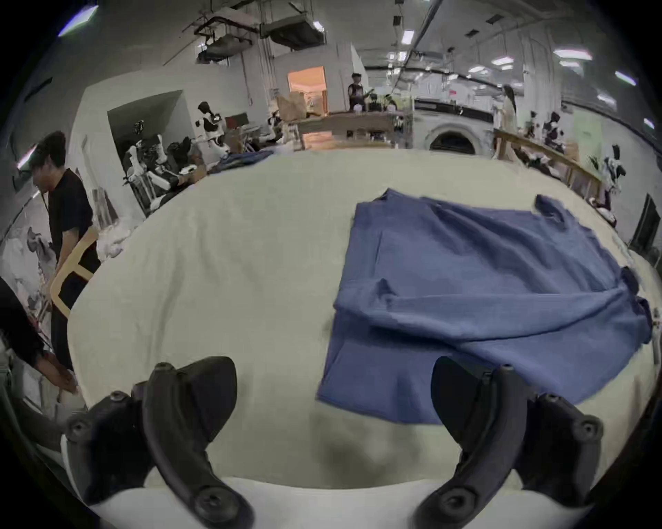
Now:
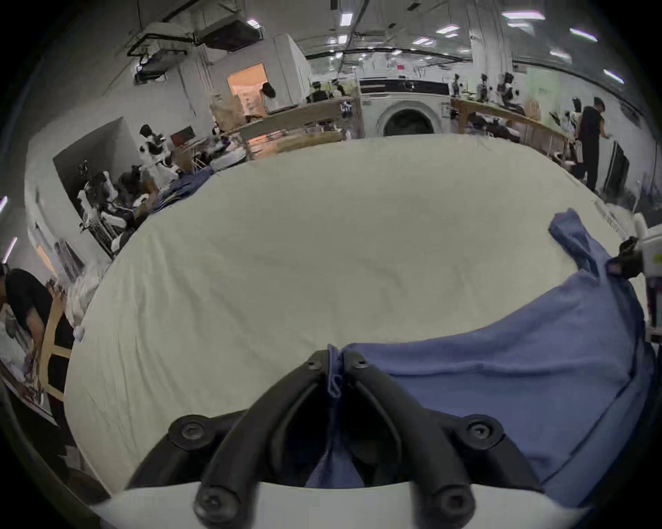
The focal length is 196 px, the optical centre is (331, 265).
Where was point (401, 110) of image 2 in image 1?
[448, 131]
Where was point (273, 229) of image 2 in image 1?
[333, 190]
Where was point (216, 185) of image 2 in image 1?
[276, 161]
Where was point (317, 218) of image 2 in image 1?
[369, 189]
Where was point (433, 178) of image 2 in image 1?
[465, 182]
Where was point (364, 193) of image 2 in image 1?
[407, 181]
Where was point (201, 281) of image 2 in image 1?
[266, 213]
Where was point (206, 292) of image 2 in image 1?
[270, 219]
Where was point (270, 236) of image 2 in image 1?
[329, 194]
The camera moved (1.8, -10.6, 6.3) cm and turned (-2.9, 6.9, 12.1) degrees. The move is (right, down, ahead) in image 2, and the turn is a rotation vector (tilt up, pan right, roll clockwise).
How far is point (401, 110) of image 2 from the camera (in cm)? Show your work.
In image 1: (448, 131)
Lens distortion: too large to triangulate
Depth ≈ 89.0 cm
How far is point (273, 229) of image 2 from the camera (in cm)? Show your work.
In image 1: (333, 190)
Lens distortion: small
Corrected for the turn = (333, 190) rotated by (2.9, -6.9, -12.1) degrees = (292, 181)
Disparity in y = 181 - 229 = -48 px
Pixels from centre = 181 - 265 = -84 px
Depth = (focal length × move down - pixels from centre × move ahead) / disparity = (196 × (-10.6) - (-84) × 6.3) / (-48) = (-2077.6 - (-529.2)) / (-48) = -1548.4 / (-48) = 32.3 cm
